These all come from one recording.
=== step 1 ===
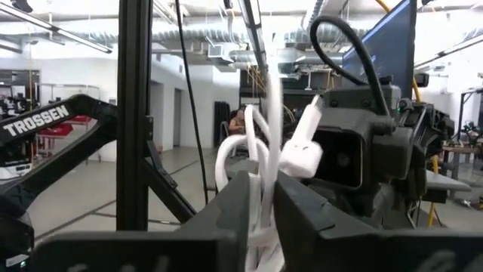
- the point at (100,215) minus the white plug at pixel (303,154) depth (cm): 225.9
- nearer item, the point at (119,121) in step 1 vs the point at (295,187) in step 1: point at (295,187) in step 1
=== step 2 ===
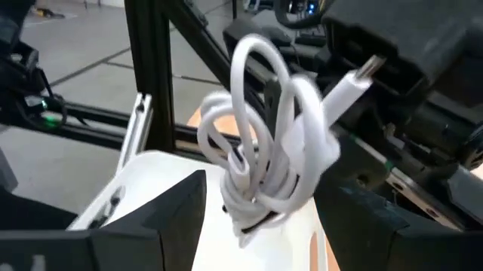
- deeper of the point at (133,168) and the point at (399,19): point at (133,168)
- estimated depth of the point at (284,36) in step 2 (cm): 67.3
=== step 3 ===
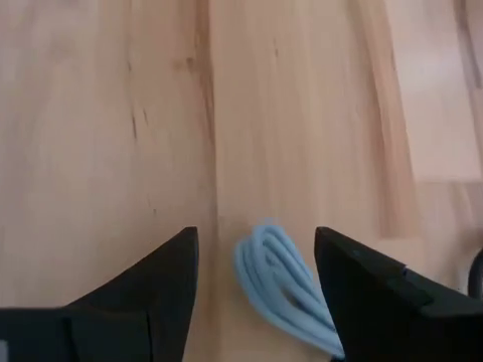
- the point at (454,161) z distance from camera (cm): 16.3
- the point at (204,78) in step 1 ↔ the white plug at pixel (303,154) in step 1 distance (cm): 495.9
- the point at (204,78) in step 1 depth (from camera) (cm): 487.9
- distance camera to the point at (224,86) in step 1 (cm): 490.4
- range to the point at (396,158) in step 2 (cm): 13.2
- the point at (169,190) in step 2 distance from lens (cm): 7.7
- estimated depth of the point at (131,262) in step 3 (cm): 11.3
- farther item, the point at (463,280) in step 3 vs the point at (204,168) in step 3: point at (463,280) in step 3
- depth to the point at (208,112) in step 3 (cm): 13.3
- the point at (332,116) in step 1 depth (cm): 17.3
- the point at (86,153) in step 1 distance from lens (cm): 46.0
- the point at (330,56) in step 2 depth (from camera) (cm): 13.9
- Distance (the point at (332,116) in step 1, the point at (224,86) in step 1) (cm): 485.0
